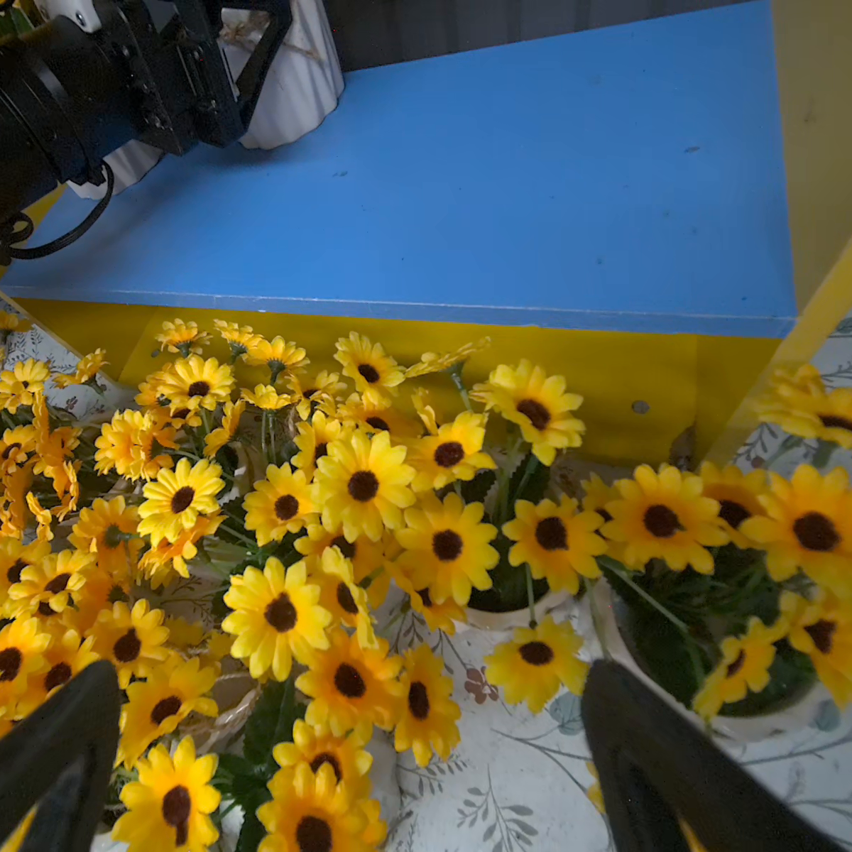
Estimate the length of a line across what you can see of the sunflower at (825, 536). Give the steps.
True span ~ 3.3 cm
Edges: (814, 581), (844, 469)
Apparent span = sqrt((844 - 814)**2 + (581 - 469)**2) = 116 px
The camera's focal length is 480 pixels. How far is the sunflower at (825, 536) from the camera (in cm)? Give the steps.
Depth = focal length * true span / apparent span = 480 * 3.3 / 116 = 13.7 cm
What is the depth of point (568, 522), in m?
0.183
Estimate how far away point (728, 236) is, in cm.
19.9
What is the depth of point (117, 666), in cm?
20.9
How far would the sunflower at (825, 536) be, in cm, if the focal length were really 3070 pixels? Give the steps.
Depth = focal length * true span / apparent span = 3070 * 3.3 / 116 = 87.3 cm
